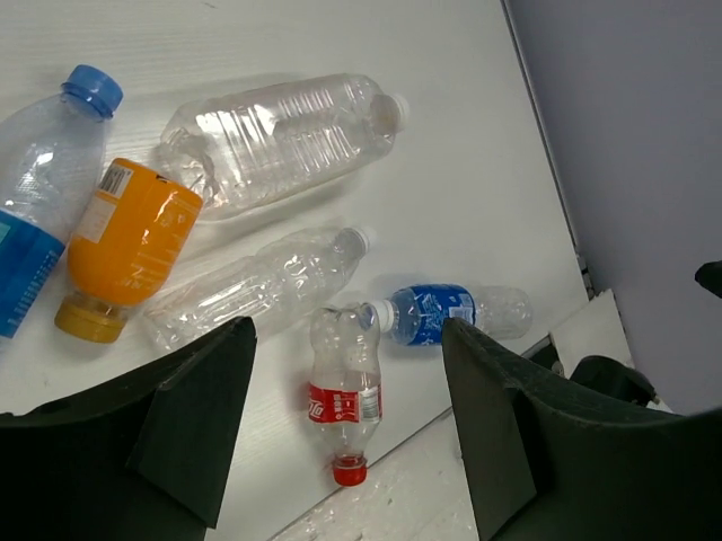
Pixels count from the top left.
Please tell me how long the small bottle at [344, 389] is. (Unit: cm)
16.0 centimetres
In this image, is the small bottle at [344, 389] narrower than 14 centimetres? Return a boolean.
true
